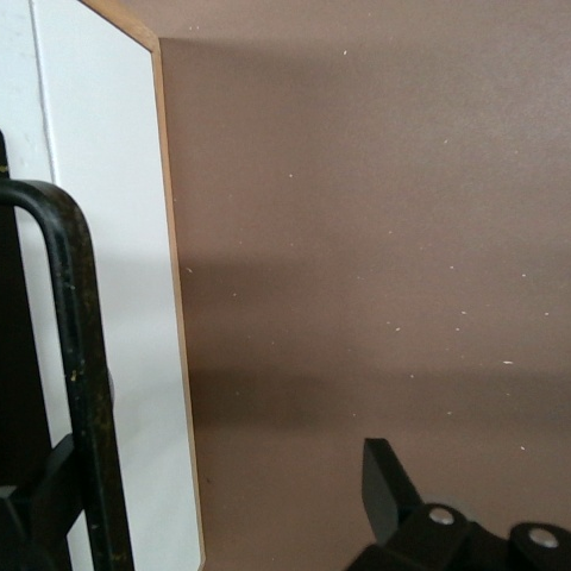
Q1. Exercise: find the lateral displacement from the fingertips to the black handle at pixel column 76, row 358. Answer in centimetres.
A1. left by 3.9 centimetres

Q2. Starting from the current fingertip position, how should the arm move in the gripper frame to reach the drawer at pixel column 112, row 238? Answer in centimetres.
A2. left by 5.6 centimetres, up by 8.2 centimetres, forward by 5.4 centimetres

Q3. Based on the wrist camera, what up or down move of the end effector aligns it with the black handle at pixel column 76, row 358? Answer in centimetres.
A3. up by 4.7 centimetres

